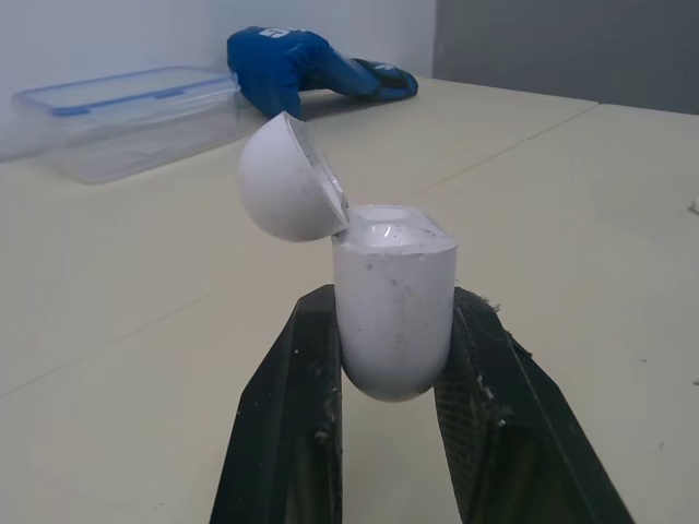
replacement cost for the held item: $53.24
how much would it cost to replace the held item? it would cost $53.24 to replace.
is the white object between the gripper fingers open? yes, its lid is flipped open.
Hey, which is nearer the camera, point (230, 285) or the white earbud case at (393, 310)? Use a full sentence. In this photo, of point (230, 285) and the white earbud case at (393, 310), the one closer to the camera is the white earbud case at (393, 310).
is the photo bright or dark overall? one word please bright
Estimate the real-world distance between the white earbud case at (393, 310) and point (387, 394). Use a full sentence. The distance separating the white earbud case at (393, 310) and point (387, 394) is roughly 0.016 meters.
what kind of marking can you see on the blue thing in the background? it has some white lettering or a logo printed on it.
